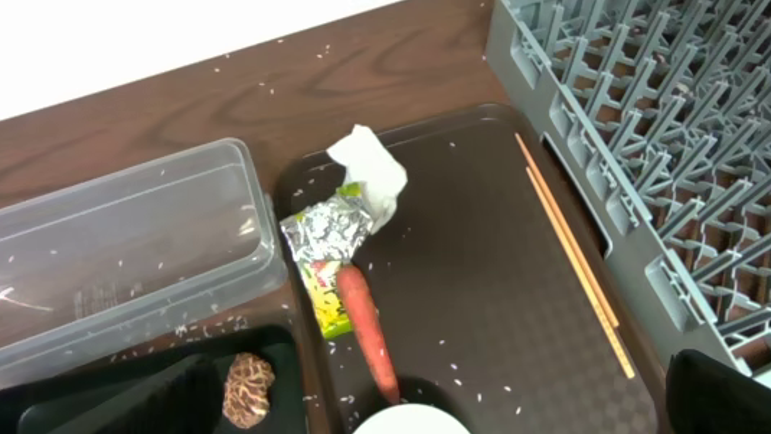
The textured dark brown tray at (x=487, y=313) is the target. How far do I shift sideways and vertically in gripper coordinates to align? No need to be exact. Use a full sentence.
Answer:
The gripper should go 4 cm to the right and 22 cm down.
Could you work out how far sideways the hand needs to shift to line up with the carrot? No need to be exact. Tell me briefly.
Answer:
Approximately 9 cm to the left.
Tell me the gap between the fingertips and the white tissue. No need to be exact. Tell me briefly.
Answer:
I'd put it at 45 cm.
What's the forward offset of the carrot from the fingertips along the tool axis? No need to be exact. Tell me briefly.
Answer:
About 30 cm, forward only.
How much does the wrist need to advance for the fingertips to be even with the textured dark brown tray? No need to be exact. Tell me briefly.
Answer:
Estimated 30 cm.
